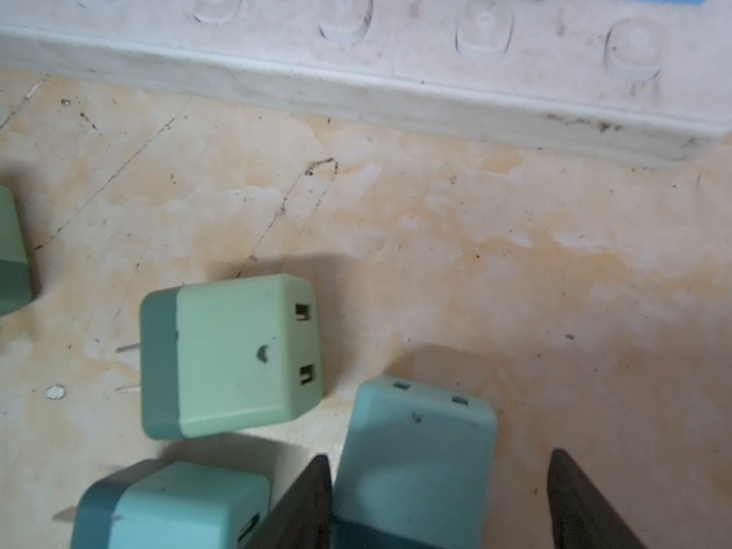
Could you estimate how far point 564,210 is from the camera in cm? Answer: 11.7cm
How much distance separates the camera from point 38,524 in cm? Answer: 15.6cm
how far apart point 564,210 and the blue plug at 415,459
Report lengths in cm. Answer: 8.7cm
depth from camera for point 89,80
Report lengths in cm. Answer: 17.4cm
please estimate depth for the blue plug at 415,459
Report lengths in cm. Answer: 9.7cm
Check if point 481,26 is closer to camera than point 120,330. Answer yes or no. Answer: yes
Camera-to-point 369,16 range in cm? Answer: 11.0cm
